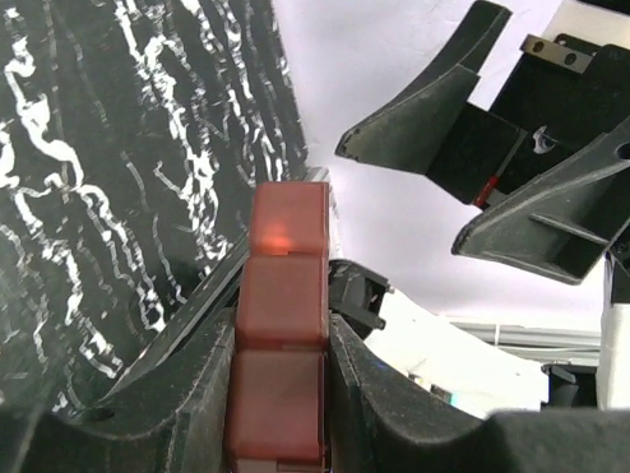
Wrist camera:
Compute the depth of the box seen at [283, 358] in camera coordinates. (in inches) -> 4.6 inches
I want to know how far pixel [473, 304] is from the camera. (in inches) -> 32.9 inches
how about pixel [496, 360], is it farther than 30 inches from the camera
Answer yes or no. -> no
